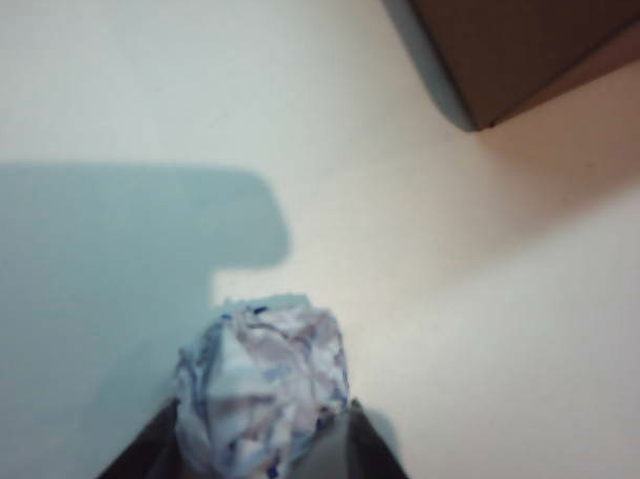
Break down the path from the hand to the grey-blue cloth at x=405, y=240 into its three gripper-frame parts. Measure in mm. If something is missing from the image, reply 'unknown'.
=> unknown
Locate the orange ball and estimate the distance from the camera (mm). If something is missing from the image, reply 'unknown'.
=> unknown
